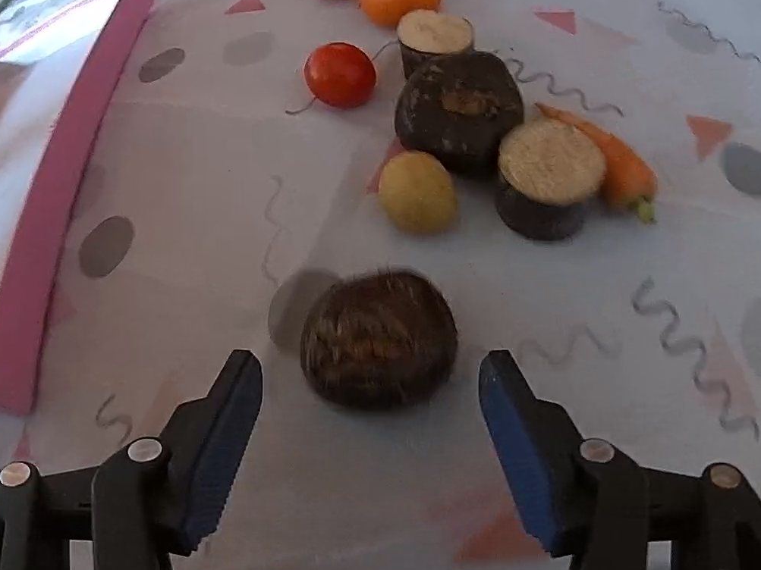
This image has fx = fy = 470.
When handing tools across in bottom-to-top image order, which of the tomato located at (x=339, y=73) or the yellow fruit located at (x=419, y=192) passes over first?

the yellow fruit

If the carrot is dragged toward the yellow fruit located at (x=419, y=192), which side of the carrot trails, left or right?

right

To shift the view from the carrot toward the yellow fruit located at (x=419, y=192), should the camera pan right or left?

left

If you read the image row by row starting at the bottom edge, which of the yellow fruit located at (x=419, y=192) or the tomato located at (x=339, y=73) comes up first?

the yellow fruit

